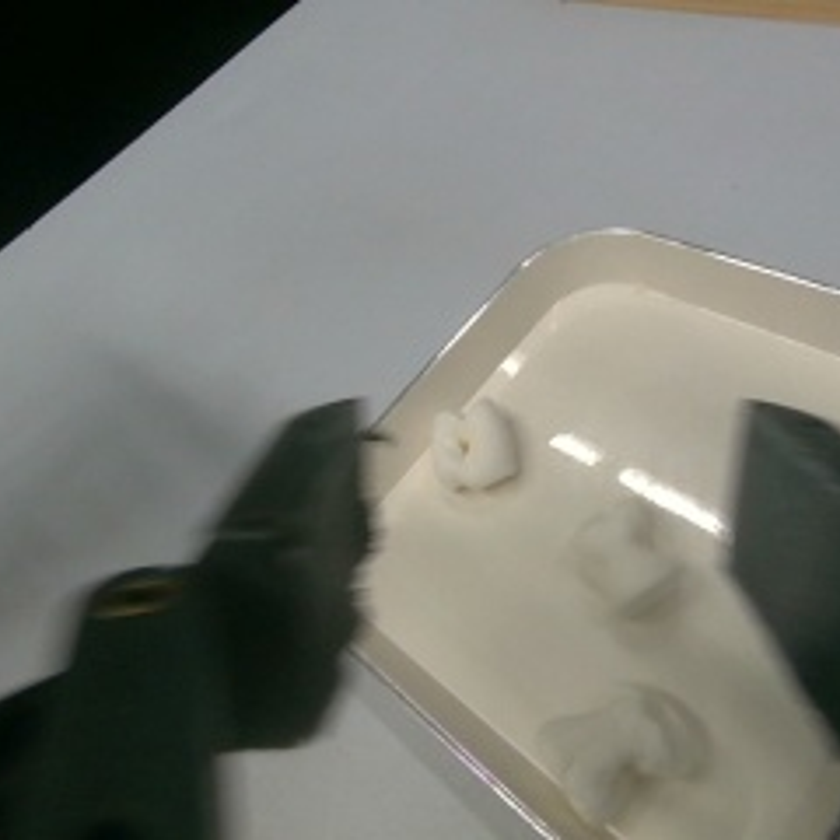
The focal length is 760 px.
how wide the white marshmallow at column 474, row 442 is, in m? 0.026
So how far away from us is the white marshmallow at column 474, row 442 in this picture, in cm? 21.9
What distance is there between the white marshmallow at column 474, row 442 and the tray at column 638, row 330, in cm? 6.4
